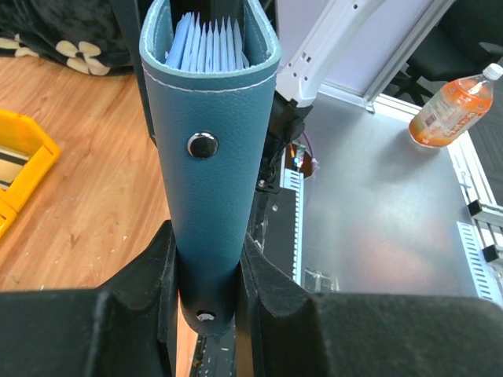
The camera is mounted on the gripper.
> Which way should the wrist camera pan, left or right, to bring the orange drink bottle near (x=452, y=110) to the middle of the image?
Right.
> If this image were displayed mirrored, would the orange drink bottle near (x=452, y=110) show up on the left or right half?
Left.
